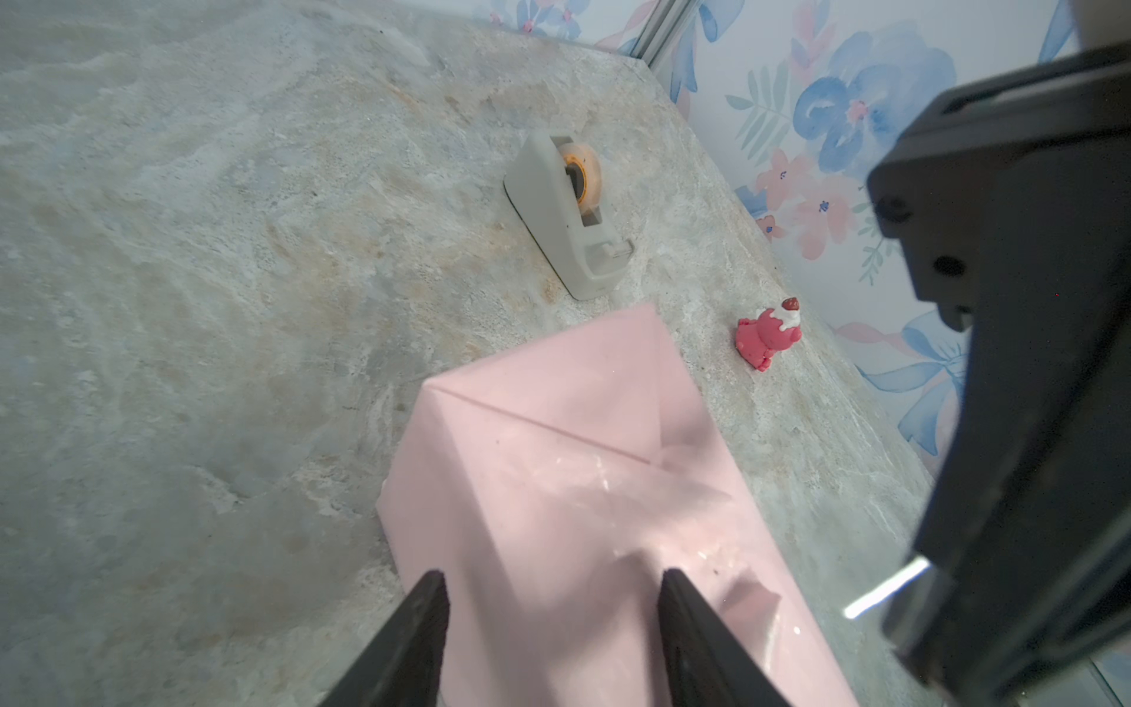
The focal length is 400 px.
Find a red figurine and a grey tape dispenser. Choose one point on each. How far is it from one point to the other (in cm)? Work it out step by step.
Red figurine: at (768, 337), depth: about 36.0 cm
Grey tape dispenser: at (569, 214), depth: about 28.8 cm
Offset across the image: about 20.0 cm
Depth offset = 36.0 - 28.8 = 7.2 cm
Total distance = sqrt(offset across the image^2 + depth offset^2) = sqrt(20.0^2 + 7.2^2) = 21.3 cm
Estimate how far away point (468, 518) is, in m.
0.09
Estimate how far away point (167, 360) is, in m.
0.17
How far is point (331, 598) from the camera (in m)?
0.16
